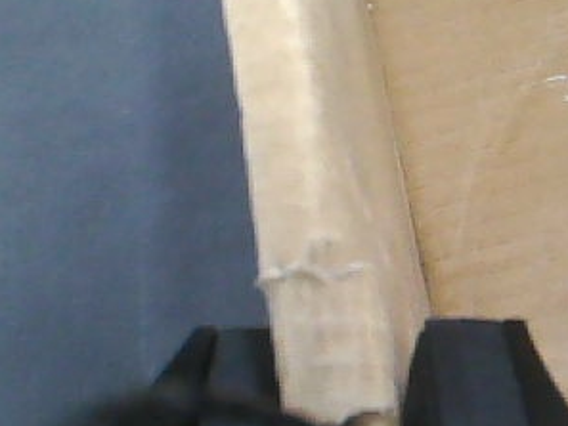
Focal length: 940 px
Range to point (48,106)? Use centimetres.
About 48.5 centimetres from the camera.
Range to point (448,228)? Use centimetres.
About 28.4 centimetres from the camera.
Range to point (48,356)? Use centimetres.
About 42.5 centimetres from the camera.
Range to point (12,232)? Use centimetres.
About 45.6 centimetres from the camera.
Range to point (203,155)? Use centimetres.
About 44.5 centimetres from the camera.
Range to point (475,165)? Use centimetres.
About 28.3 centimetres from the camera.
